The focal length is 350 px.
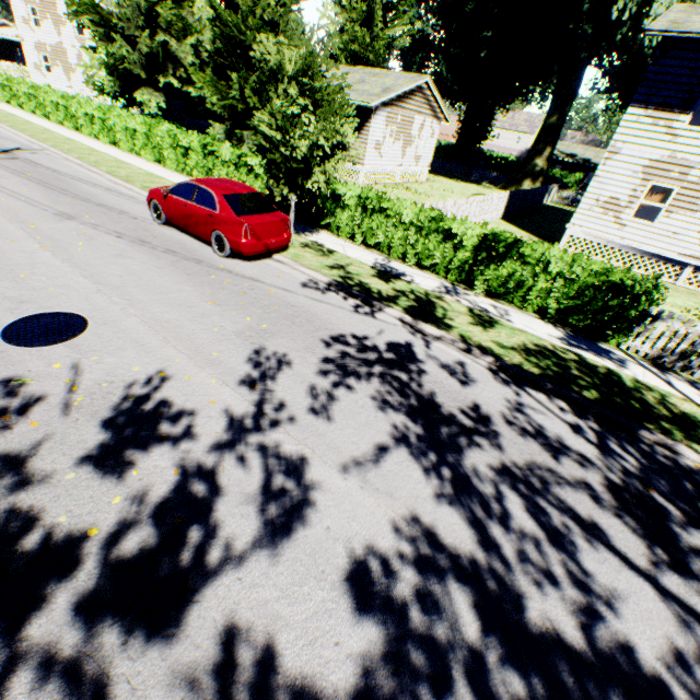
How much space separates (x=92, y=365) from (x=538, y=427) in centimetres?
724

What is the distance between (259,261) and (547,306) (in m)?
8.06

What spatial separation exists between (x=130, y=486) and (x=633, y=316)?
1118 centimetres

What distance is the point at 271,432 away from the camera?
15.9ft

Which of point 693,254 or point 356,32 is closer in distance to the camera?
point 693,254

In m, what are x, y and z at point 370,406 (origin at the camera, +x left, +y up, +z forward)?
(-0.33, -0.91, 5.64)

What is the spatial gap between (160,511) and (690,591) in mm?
6007

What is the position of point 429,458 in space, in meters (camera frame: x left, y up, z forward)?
(-1.12, -1.54, 4.95)

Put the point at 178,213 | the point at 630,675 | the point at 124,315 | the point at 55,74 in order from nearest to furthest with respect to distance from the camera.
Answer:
the point at 630,675 → the point at 124,315 → the point at 178,213 → the point at 55,74

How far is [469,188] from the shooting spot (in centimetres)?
3231

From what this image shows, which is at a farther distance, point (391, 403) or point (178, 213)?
point (178, 213)

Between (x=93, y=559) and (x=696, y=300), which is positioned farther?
(x=696, y=300)

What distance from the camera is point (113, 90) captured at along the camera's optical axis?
25.7m

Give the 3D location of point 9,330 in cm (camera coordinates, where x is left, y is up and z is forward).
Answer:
(552, 31, 567)

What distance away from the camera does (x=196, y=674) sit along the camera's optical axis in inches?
108

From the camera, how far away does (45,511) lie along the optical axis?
352 cm

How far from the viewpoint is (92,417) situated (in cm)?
457

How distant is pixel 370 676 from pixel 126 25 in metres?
34.7

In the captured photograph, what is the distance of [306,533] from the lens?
3793 millimetres

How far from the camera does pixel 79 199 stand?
1149cm

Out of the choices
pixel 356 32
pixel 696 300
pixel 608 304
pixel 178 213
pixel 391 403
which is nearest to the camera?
pixel 391 403

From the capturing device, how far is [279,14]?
1972 centimetres

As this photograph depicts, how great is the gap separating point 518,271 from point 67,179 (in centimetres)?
1619
